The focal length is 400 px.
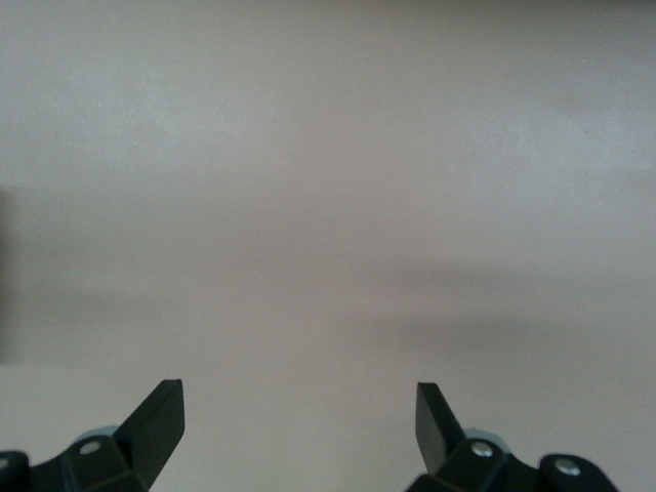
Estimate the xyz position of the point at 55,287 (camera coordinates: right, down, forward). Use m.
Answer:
(-0.383, 0.056, 0.548)

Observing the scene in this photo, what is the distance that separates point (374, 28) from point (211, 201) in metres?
0.310

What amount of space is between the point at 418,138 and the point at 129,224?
407mm

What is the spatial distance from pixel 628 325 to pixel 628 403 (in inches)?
4.91

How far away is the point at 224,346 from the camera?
56.8cm

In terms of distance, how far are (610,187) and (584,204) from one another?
0.042 metres

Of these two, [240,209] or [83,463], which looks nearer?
[83,463]

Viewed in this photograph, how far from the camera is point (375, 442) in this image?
599 millimetres

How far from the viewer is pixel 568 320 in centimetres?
57.6

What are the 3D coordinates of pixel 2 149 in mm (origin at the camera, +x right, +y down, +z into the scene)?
(-431, -129, 517)

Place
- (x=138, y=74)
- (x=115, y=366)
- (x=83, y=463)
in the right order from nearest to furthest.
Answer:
(x=83, y=463), (x=138, y=74), (x=115, y=366)

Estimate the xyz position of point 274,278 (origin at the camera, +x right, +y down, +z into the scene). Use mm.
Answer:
(-79, 43, 554)

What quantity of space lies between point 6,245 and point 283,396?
436mm

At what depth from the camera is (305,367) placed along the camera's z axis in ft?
1.891

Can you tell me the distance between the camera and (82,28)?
19.53 inches

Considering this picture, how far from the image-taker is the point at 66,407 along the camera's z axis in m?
0.576

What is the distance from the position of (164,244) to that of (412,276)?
0.346 m

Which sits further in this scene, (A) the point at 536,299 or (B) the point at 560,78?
(A) the point at 536,299

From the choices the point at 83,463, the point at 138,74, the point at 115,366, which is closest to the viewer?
the point at 83,463

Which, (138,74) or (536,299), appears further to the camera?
(536,299)

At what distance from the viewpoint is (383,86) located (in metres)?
0.517

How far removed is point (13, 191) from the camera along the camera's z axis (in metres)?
0.526

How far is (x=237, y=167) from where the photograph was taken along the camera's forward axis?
52.9 centimetres
